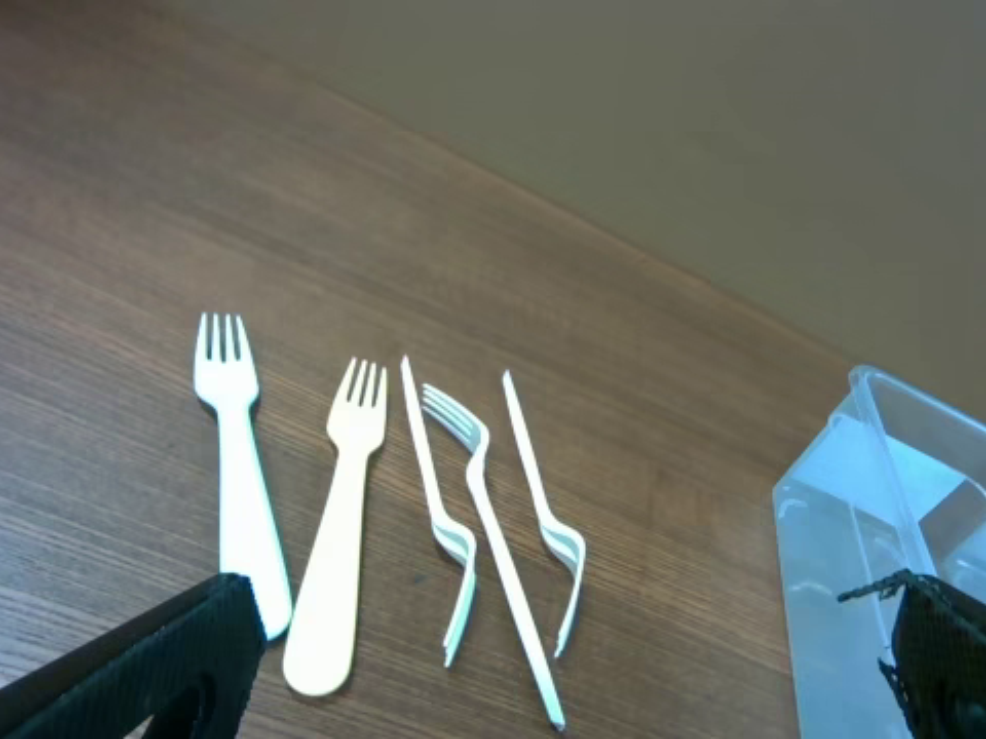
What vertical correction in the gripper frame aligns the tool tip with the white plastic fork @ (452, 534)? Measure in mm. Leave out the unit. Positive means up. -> -118
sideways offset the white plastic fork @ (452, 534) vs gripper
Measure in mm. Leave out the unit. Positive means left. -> +55
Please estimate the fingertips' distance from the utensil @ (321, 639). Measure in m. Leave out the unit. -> 0.176
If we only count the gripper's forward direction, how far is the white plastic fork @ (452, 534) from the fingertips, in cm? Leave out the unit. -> 15.7
